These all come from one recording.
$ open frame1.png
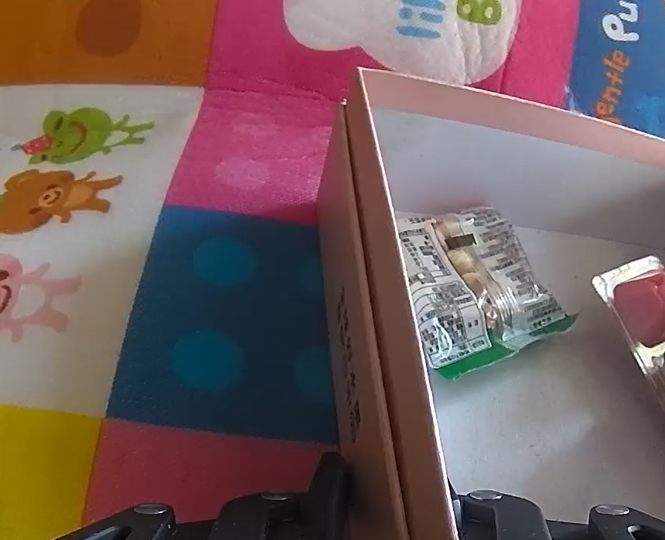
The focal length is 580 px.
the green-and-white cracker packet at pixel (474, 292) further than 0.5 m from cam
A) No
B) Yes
A
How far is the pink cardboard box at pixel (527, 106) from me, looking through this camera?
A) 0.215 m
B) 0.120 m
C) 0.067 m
A
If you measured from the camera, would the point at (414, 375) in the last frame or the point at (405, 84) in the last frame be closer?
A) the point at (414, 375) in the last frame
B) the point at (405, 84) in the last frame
A
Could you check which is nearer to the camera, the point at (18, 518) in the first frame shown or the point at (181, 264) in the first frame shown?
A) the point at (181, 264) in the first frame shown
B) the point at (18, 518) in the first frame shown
B
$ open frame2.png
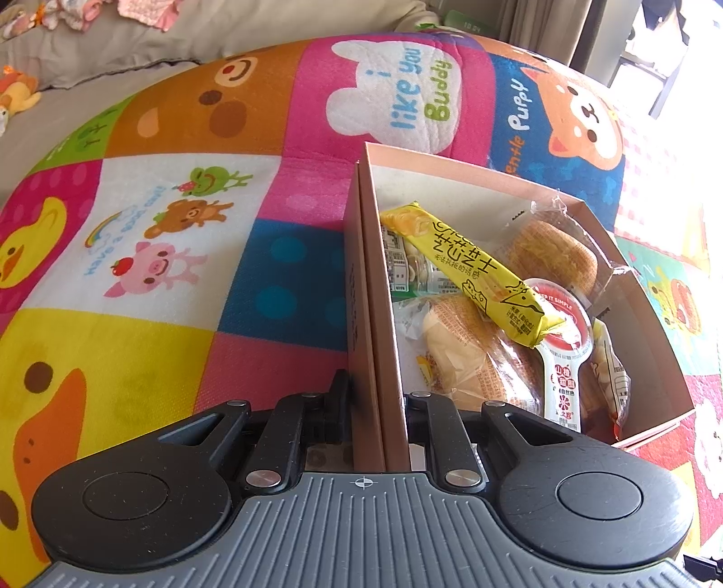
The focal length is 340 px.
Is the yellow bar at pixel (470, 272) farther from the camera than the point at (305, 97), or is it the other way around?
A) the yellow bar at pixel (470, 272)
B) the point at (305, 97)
B
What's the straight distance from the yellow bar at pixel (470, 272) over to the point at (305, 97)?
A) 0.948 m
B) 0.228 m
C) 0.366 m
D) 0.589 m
B
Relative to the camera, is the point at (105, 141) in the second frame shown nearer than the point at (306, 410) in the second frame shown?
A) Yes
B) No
B
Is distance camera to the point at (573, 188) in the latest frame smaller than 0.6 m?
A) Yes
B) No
A
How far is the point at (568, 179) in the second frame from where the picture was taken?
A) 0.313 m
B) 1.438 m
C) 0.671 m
A
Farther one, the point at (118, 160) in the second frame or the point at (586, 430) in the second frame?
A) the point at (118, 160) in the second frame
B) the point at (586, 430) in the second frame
A
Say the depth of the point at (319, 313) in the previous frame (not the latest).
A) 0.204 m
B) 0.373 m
A
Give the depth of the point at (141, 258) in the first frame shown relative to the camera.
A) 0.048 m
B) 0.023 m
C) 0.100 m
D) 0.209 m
D
